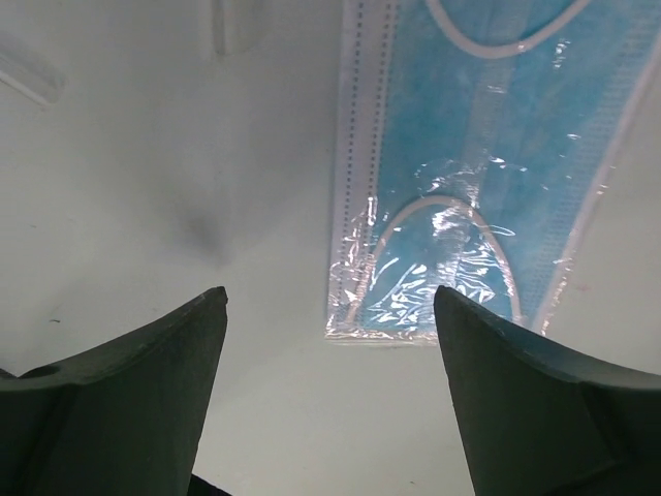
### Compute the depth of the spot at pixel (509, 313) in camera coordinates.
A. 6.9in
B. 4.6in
A

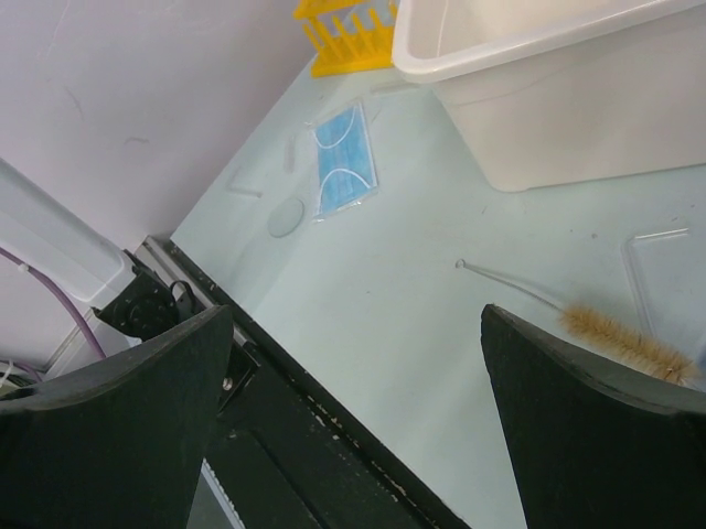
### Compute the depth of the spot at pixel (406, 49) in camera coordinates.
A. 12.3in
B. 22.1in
A

